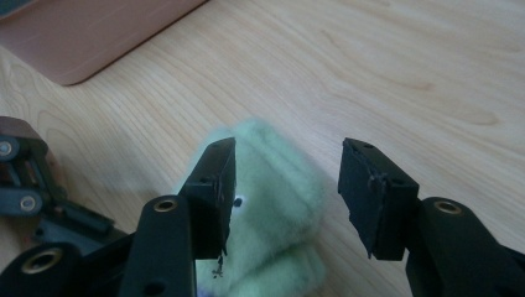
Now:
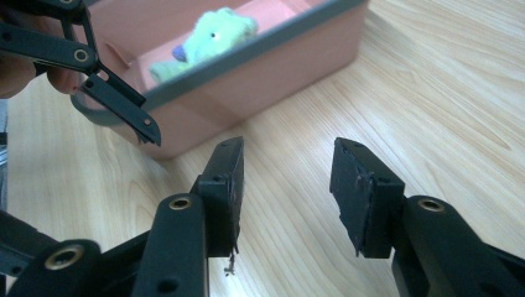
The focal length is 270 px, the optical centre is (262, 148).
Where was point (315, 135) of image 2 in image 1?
[221, 32]
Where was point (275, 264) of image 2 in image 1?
[189, 138]
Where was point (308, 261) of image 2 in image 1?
[221, 128]
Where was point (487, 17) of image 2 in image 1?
out of view
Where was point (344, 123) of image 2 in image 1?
[248, 17]
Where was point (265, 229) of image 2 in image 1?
[178, 114]
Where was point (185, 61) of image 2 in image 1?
out of view
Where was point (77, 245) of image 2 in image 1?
on the gripper
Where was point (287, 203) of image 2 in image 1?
[198, 89]
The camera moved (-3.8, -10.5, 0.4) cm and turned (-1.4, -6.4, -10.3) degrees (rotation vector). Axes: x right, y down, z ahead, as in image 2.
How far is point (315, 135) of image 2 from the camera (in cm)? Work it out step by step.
Same point in image 1: (221, 32)
Lens distortion: small
With the camera's turn undone = (221, 32) rotated by (1.4, 6.4, 10.3) degrees = (273, 22)
Disparity in y = 22 - 135 = -113 px
Pixels from centre = 22 - 148 = -126 px
Depth = (focal length · move down - pixels from centre · move ahead) / disparity = (270 · (-10.5) - (-126) · 0.4) / (-113) = (-2835 - (-50.4)) / (-113) = -2784.6 / (-113) = 24.6 cm
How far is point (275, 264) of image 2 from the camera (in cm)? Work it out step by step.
Same point in image 1: (189, 138)
Lens distortion: small
With the camera's turn undone = (189, 138) rotated by (1.4, 6.4, 10.3) degrees = (224, 122)
Disparity in y = 122 - 264 = -142 px
Pixels from centre = 122 - 148 = -26 px
Depth = (focal length · move down - pixels from centre · move ahead) / disparity = (270 · (-10.5) - (-26) · 0.4) / (-142) = (-2835 - (-10.4)) / (-142) = -2824.6 / (-142) = 19.9 cm
